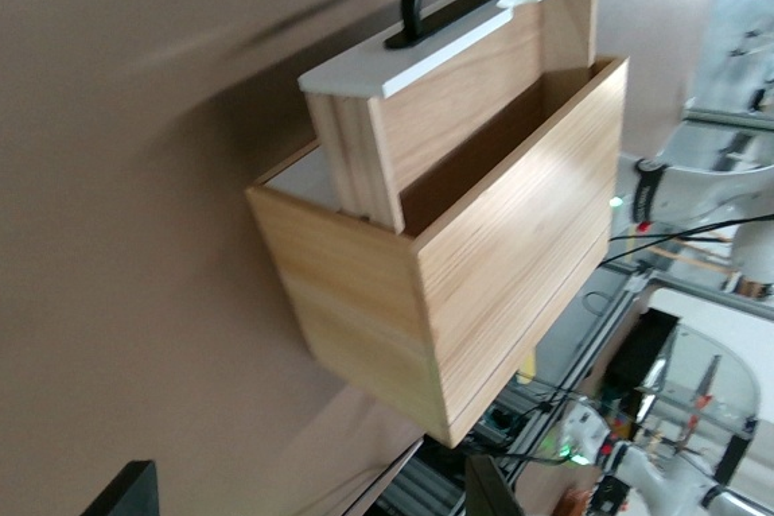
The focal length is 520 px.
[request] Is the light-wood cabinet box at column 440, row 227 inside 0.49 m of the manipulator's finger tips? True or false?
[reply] true
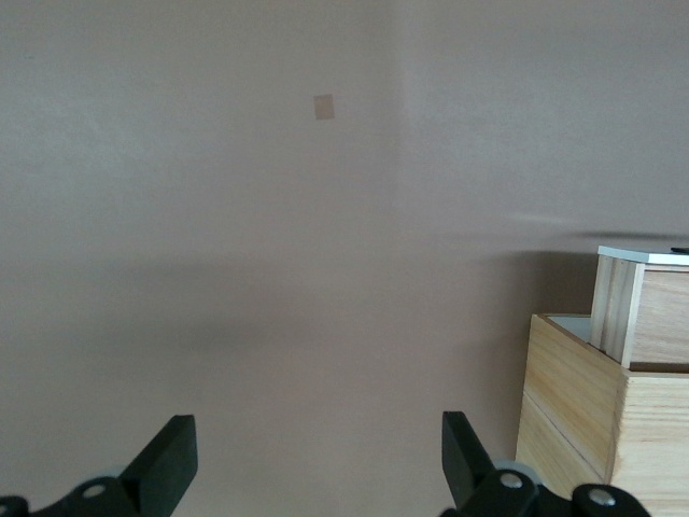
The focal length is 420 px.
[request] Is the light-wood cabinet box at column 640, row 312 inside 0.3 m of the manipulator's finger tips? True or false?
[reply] false
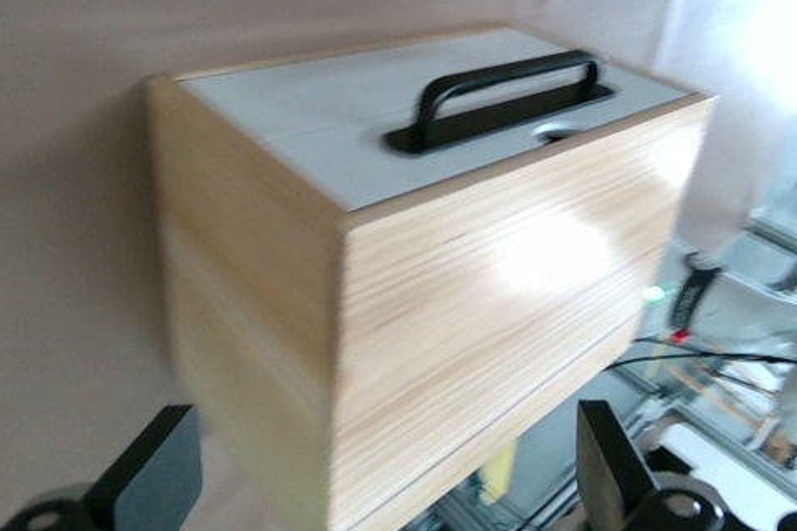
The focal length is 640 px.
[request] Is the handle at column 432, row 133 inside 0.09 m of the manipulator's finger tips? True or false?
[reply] false
